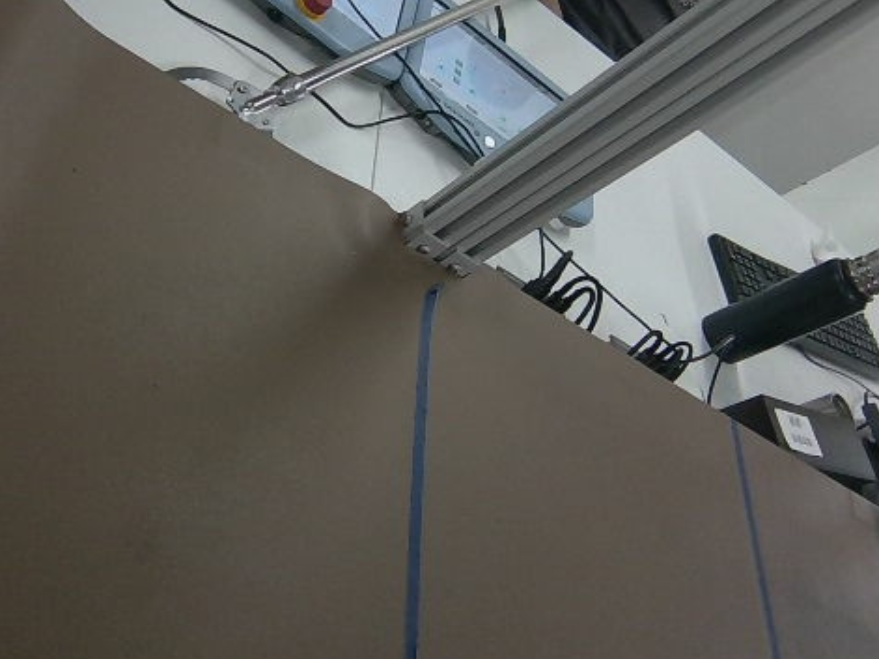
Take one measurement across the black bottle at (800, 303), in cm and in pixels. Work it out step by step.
Actual span: about 6.4 cm
Edge pixels: (790, 279), (812, 328)
Span in the image = sqrt((812 - 790)^2 + (328 - 279)^2) = 54 px
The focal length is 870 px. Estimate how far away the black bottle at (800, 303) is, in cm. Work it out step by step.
Depth = focal length * actual span / span in the image = 870 * 6.4 / 54 = 103.1 cm
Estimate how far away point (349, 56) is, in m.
0.857
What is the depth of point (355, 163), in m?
0.854
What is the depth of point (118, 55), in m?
0.581
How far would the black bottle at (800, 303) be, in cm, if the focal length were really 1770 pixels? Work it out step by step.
Depth = focal length * actual span / span in the image = 1770 * 6.4 / 54 = 209.8 cm
